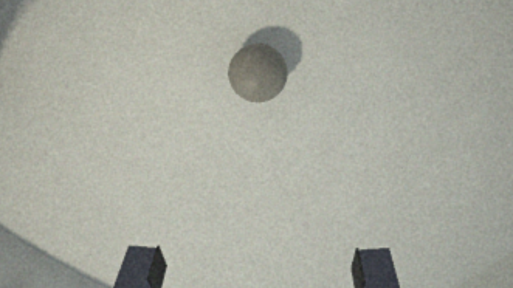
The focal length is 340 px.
Is point (374, 41) rightward of where the gripper currently is? Format: JSON
=> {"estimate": true}
Is point (166, 246) rightward of where the gripper currently is? Format: JSON
=> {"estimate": false}
how far the ball from gripper fingers
In millimeters, please. Format: JSON
=> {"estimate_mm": 186}
Does the TCP fall short of point (166, 246) after 140mm along its heading? Format: JSON
=> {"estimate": true}
If the gripper moves 400mm in the direction it points, is it still short of point (374, 41), or not? Format: JSON
=> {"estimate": false}
